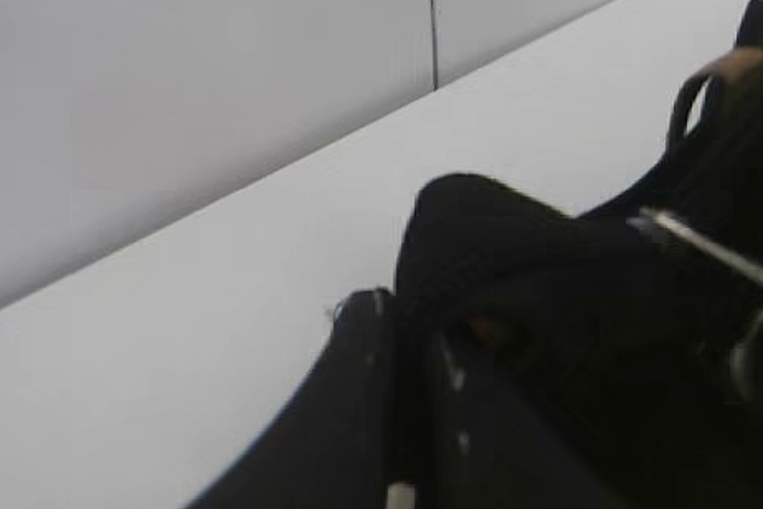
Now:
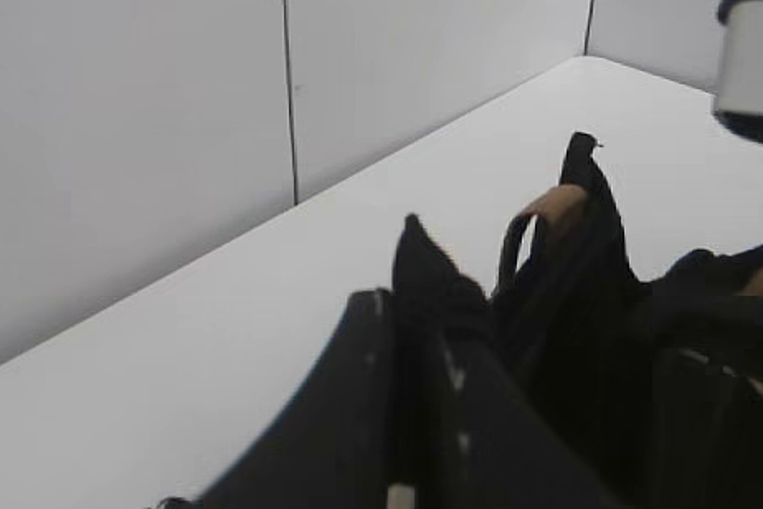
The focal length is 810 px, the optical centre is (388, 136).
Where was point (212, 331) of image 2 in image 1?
[356, 207]
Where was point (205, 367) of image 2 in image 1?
[351, 240]
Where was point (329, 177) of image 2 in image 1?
[471, 62]
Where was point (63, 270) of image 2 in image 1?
[217, 143]
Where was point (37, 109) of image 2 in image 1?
out of view
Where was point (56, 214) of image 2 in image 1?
[210, 88]
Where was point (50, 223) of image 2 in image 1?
[204, 98]
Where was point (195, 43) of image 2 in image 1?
out of view
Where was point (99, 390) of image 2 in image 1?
[254, 256]
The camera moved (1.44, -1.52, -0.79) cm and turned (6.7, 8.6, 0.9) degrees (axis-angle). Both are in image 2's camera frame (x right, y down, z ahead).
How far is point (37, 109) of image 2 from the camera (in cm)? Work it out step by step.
In image 1: out of view, so can't triangulate
Depth ~ 44.5 cm
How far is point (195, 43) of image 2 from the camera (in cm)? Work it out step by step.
In image 1: out of view, so can't triangulate
Depth ~ 50.5 cm
